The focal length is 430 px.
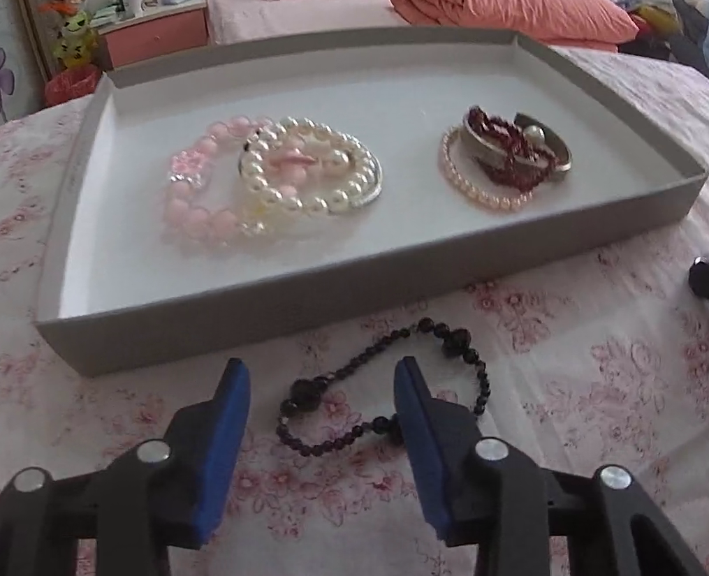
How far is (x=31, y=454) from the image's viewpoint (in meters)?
0.11

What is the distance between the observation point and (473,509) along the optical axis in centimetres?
6.8

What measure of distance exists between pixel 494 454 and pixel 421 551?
5.2cm

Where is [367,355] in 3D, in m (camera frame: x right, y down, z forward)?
(0.004, 0.023, 0.144)

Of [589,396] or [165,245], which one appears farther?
[165,245]

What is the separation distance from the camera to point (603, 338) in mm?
152

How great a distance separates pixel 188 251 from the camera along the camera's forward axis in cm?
17.0

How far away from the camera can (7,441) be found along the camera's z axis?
0.11m

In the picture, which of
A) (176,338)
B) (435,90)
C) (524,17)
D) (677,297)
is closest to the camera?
(176,338)

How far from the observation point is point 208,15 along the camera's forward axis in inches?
55.16

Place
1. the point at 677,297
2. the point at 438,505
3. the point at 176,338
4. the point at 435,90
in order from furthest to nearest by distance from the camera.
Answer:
the point at 435,90
the point at 677,297
the point at 176,338
the point at 438,505

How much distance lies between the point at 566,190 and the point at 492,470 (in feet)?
0.59

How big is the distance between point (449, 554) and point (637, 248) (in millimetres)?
170

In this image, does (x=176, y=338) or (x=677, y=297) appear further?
(x=677, y=297)

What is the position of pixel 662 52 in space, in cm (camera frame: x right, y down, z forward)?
(162.9, -117.0, 153.7)

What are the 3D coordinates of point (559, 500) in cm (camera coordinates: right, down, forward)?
(4.1, 4.2, 7.0)

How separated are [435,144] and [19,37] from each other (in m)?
2.07

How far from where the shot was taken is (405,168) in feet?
0.69

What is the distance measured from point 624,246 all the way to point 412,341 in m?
0.13

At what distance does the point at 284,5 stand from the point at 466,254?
1535mm

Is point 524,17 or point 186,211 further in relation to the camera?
point 524,17

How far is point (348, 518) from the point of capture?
0.11 m

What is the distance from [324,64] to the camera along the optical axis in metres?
0.27
